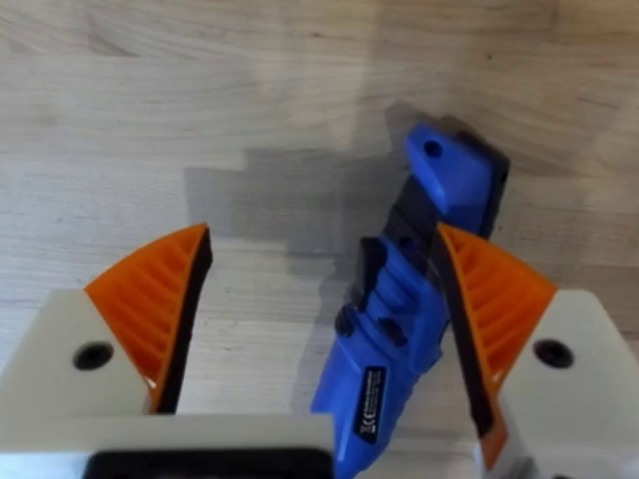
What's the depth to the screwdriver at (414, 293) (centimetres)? 20.8 centimetres.
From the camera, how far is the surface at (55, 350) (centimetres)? 11.6 centimetres.
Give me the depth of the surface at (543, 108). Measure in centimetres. 20.3 centimetres.
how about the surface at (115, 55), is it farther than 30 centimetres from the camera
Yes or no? No.
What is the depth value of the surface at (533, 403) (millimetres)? 107 millimetres.
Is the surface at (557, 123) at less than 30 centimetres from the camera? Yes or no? Yes.
